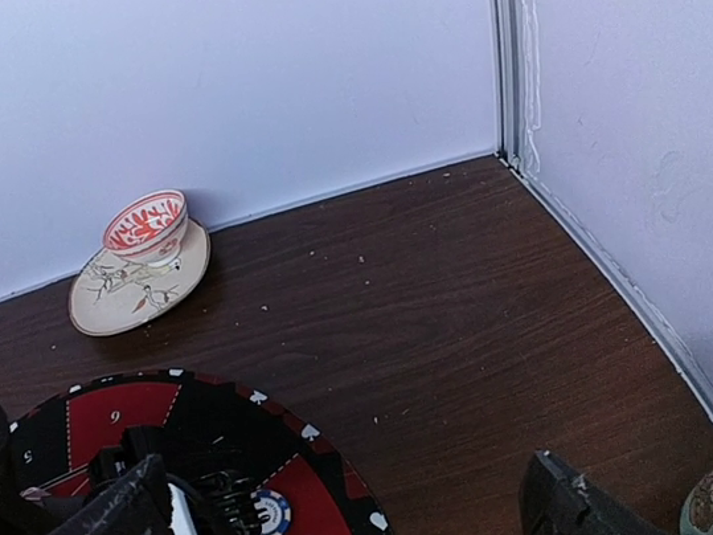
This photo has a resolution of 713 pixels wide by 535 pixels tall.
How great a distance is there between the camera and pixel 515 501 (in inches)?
10.49

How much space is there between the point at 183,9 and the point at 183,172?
0.204 m

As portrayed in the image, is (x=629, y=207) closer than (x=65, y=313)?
Yes

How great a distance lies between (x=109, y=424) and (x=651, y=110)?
577mm

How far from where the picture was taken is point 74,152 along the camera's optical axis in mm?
471

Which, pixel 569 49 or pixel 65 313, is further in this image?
pixel 65 313

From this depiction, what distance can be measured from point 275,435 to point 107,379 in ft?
0.670

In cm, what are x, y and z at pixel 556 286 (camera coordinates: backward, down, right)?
(-39.6, 1.9, 18.8)

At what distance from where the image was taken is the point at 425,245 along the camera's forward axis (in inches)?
18.55

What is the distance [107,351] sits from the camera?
437 mm

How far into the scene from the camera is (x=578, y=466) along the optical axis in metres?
0.273

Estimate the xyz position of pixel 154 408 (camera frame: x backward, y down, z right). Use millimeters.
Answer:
(-370, 131, -184)

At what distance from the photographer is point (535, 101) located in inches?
20.65

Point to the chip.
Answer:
(267, 513)

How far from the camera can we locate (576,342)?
1.143 feet

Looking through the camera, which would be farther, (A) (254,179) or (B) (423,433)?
(A) (254,179)

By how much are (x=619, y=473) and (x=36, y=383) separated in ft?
1.887

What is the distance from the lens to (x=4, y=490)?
0.429 ft
